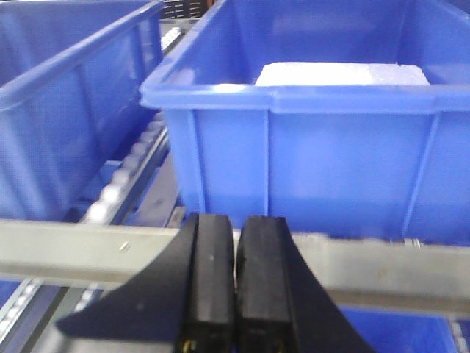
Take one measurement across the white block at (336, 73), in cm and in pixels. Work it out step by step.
True size ~ 25.0 cm
Edge pixels: (260, 73), (423, 73)
Size in pixels = 423 - 260 = 163 px
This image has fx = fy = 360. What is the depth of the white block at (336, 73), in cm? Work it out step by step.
Distance = focal length * true size / size in pixels = 360 * 25.0 / 163 = 55.2 cm
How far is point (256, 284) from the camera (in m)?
0.09
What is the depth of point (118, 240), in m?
0.41
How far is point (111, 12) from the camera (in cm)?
65.3
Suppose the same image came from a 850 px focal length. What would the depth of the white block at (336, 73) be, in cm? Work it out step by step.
Distance = focal length * true size / size in pixels = 850 * 25.0 / 163 = 130.4 cm
